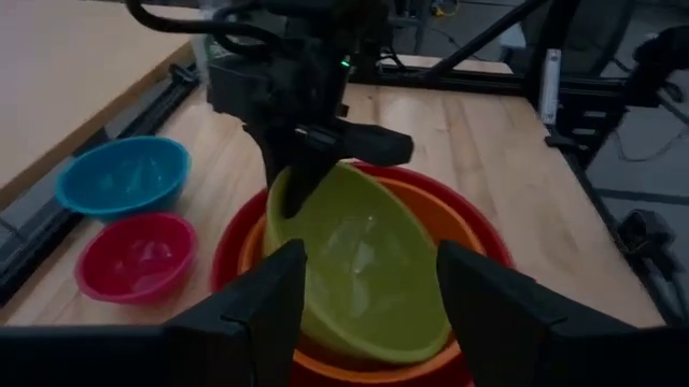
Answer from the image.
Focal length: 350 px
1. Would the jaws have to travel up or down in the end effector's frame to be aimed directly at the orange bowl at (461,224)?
down
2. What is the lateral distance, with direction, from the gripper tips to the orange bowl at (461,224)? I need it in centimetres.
10.7 centimetres to the right
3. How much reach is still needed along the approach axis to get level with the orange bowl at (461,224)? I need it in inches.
9.1 inches
